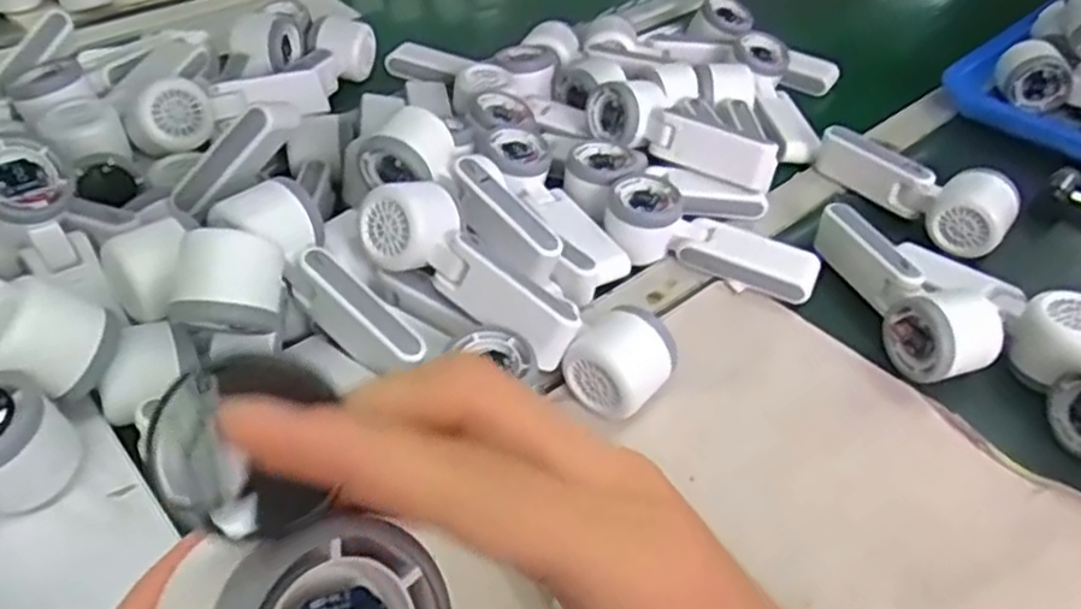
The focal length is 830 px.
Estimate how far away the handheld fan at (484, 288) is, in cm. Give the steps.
Edge pixels: (365, 196), (577, 332)
Physical size ≈ 16.6 cm
Apparent size = √((577 - 365)² + (332 - 196)²) = 252 px
Depth = focal length · physical size / apparent size = 830 · 16.6 / 252 = 54.7 cm
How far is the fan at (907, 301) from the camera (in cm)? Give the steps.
Edge pixels: (813, 244), (1004, 338)
Physical size ≈ 15.5 cm
Apparent size = √((1004 - 813)² + (338 - 244)²) = 213 px
Depth = focal length · physical size / apparent size = 830 · 15.5 / 213 = 60.4 cm
